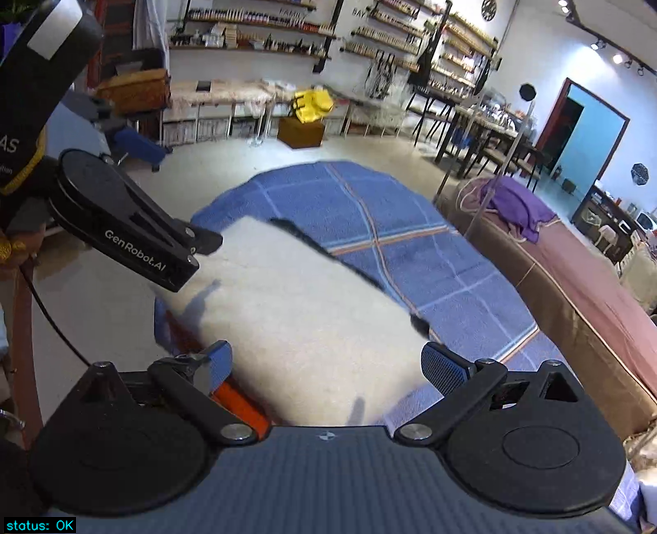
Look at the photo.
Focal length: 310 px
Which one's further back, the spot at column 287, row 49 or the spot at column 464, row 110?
spot at column 464, row 110
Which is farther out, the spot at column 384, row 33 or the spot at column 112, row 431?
spot at column 384, row 33
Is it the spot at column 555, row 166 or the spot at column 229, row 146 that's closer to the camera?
spot at column 229, row 146
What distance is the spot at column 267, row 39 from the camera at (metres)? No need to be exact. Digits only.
2.0
